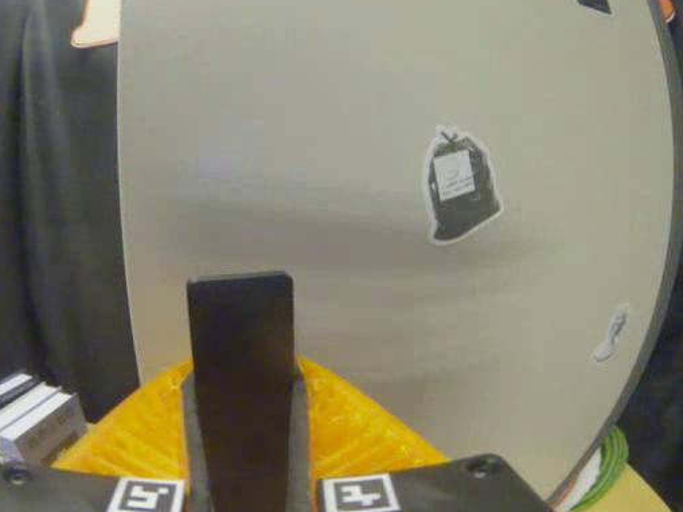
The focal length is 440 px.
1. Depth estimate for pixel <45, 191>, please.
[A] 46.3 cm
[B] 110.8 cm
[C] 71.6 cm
[C] 71.6 cm
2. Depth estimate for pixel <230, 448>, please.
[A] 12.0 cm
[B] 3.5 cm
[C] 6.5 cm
[A] 12.0 cm
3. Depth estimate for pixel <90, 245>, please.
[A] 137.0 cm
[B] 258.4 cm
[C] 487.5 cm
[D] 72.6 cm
[D] 72.6 cm
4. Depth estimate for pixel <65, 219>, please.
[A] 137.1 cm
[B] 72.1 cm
[B] 72.1 cm
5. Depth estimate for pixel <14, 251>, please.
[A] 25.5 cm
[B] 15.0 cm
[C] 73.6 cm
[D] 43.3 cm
[C] 73.6 cm
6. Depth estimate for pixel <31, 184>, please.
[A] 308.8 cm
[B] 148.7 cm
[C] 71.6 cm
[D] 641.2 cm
[C] 71.6 cm
